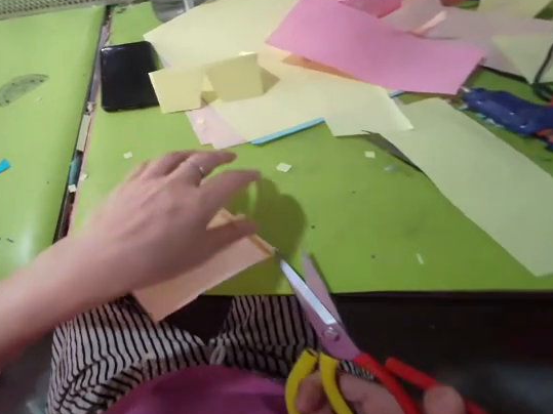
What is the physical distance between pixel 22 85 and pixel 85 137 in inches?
6.87

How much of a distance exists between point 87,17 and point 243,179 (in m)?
0.492

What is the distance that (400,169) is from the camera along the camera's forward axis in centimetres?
35.1

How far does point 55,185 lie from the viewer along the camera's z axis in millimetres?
291

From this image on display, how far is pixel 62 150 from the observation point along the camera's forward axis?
1.012ft

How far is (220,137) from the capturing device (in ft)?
1.114

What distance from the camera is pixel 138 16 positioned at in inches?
17.03

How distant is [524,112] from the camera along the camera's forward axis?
37.5cm

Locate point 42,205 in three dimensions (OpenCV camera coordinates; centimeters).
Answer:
(-22.7, 0.7, 28.0)

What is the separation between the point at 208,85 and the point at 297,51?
0.116 m

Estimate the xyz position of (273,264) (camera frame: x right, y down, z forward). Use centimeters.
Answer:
(-0.5, 5.9, 29.2)

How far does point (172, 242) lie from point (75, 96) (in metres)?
0.324

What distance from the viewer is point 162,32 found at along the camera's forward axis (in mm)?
392

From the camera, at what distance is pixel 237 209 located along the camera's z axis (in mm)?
312

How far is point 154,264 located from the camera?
0.176 m

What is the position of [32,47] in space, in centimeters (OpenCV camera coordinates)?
(-35.5, -31.7, 36.2)
